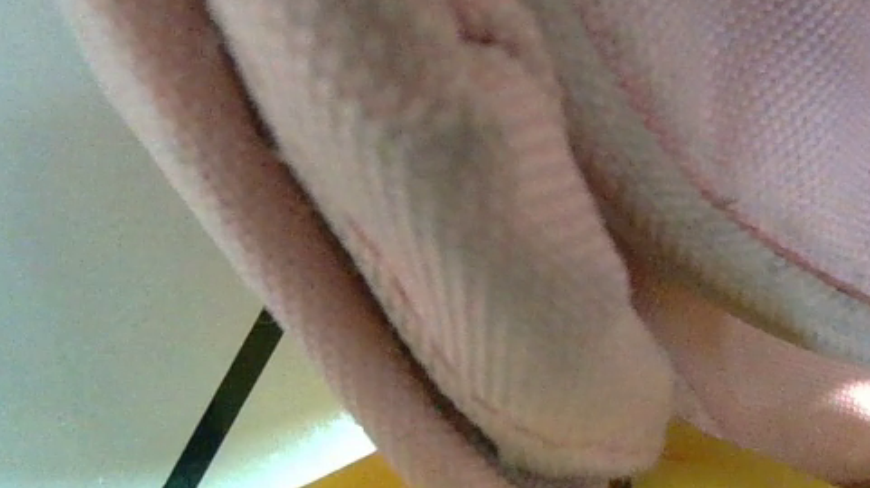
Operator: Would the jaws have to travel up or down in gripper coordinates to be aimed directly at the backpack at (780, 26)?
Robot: Up
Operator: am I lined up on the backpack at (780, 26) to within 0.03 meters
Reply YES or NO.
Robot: NO
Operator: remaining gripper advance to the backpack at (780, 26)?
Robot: Approx. 0.6 centimeters
